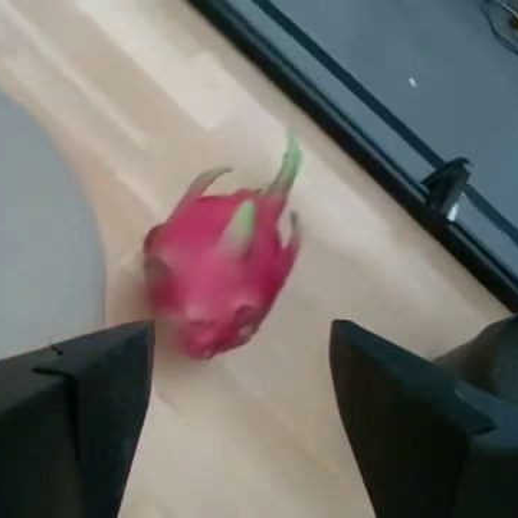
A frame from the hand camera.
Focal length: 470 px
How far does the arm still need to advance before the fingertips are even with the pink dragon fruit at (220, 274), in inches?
around 5.8in
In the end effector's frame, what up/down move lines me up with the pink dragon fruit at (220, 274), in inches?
down: 1.8in
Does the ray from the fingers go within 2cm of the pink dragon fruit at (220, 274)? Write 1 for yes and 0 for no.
0
